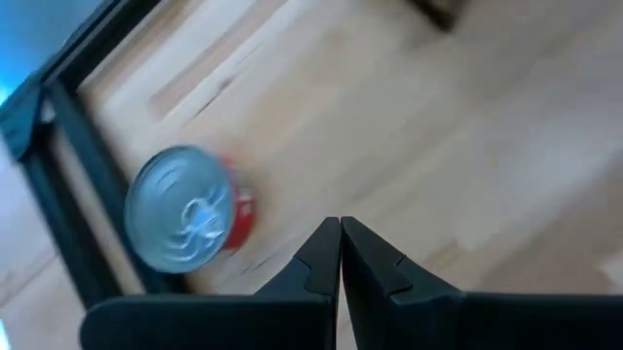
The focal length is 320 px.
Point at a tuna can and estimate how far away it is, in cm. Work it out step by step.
Location: (189, 213)
Edge pixels: (129, 234), (242, 178)
Size in the image = sqrt((242 - 129)**2 + (234 - 178)**2) = 126 px
True size ~ 8.8 cm
Depth = focal length * true size / size in the image = 320 * 8.8 / 126 = 22.3 cm
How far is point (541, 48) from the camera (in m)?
0.192
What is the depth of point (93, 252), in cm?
25.2
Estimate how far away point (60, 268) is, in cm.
26.2
